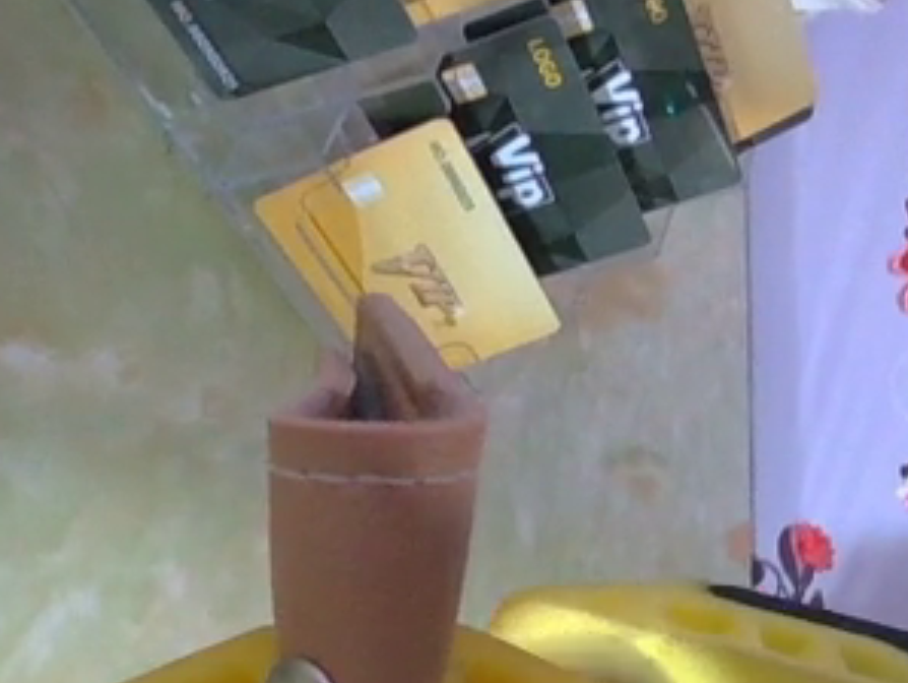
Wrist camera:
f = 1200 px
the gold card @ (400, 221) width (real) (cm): 5.4
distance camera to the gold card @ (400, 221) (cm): 31.0
